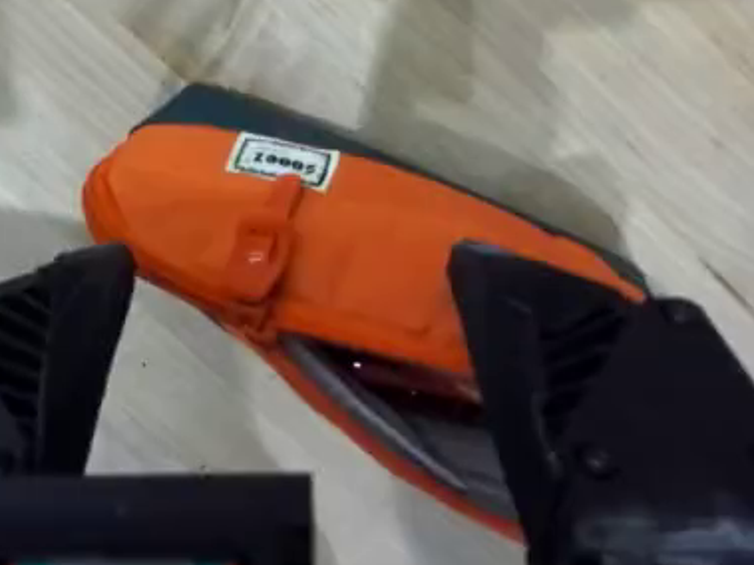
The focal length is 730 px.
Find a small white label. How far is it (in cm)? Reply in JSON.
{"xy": [265, 158], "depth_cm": 25.8}
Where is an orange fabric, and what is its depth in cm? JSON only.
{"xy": [349, 243], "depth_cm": 22.9}
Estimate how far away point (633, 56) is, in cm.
27.3
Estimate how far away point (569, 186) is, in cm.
28.9
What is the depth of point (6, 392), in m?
0.129
